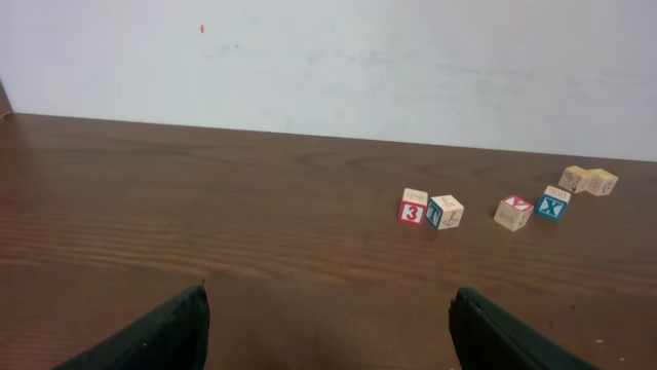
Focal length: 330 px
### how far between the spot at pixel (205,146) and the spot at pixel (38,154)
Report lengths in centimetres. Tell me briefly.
~23.2 centimetres

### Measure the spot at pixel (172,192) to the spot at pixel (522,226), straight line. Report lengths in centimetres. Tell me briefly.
Just about 44.7 centimetres.

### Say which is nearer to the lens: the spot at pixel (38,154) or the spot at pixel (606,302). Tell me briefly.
Pretty sure it's the spot at pixel (606,302).

